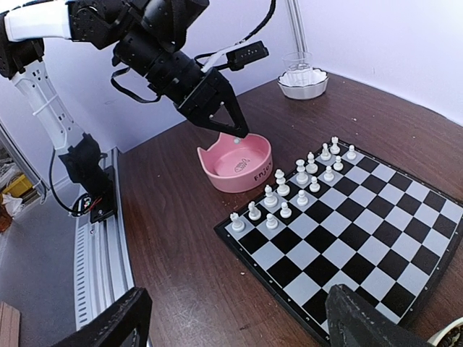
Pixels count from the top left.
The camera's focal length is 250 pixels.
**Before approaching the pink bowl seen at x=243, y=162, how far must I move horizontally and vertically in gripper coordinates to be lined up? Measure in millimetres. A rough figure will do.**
right: 13, then down: 83

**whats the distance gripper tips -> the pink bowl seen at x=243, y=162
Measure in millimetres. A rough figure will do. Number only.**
381

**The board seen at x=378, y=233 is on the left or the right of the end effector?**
right

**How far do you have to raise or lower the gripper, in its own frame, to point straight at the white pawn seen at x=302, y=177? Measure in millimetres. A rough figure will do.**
down: 72

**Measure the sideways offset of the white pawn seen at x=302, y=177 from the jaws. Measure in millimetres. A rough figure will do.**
right: 103

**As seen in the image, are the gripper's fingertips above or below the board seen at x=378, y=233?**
below

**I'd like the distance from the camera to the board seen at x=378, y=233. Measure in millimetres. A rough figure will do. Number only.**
271

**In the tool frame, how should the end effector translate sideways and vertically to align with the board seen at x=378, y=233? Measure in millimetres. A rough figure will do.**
right: 181, then down: 94

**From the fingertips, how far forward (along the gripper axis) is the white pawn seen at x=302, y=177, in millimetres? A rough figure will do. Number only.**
278

